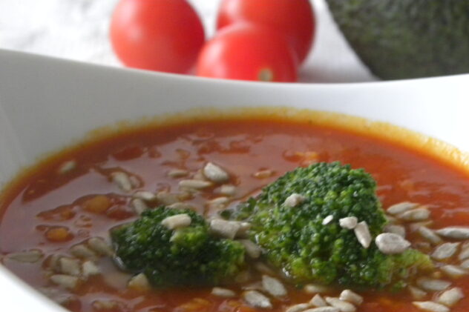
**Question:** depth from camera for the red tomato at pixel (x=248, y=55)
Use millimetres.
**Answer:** Close to 441mm.

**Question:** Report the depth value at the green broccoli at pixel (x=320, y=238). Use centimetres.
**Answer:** Roughly 30.0cm.

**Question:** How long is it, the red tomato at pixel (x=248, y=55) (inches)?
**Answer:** I'd say 1.3in.

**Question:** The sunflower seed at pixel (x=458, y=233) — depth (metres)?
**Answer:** Roughly 0.315m from the viewpoint.

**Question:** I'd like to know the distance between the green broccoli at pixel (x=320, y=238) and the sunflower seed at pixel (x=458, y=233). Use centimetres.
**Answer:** Roughly 3.6cm in a straight line.

